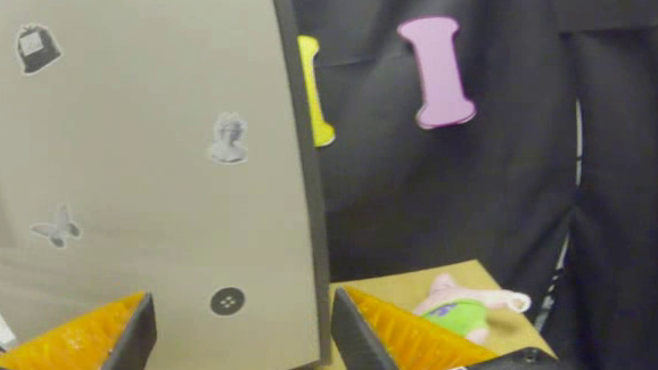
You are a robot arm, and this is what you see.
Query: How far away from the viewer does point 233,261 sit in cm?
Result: 35.9 cm
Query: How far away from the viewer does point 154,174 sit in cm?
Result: 29.5 cm
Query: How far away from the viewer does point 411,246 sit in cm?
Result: 97.4 cm
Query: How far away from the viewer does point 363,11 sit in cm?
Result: 82.3 cm
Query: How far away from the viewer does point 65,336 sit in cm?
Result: 9.1 cm
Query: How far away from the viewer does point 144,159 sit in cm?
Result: 28.7 cm
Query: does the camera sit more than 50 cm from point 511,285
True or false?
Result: true
